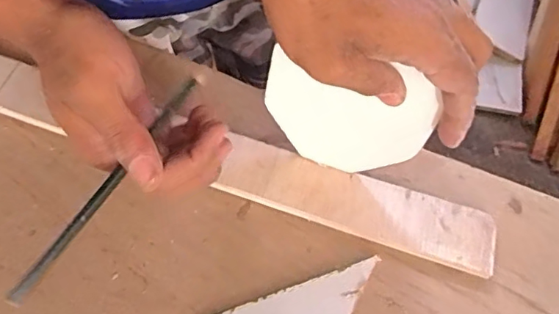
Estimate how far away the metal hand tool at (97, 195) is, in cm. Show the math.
Edge pixels: (196, 79), (11, 302)
Physical span parallel to the image plane ≈ 16.1 cm
Span in the image = sqrt((196 - 11)^2 + (302 - 79)^2) = 290 px
Focal length ≈ 530 px
Depth = focal length * physical span / span in the image = 530 * 16.1 / 290 = 29.4 cm
